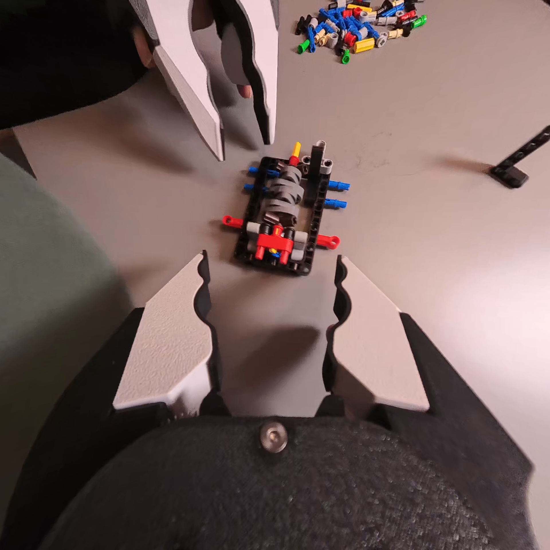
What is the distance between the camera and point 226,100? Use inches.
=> 8.2 in
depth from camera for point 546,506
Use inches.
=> 5.3 in
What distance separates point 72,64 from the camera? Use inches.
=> 7.9 in
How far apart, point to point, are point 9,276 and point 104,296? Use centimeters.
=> 4.7 cm
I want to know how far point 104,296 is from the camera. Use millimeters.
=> 150 mm
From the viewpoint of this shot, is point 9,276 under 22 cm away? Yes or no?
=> Yes
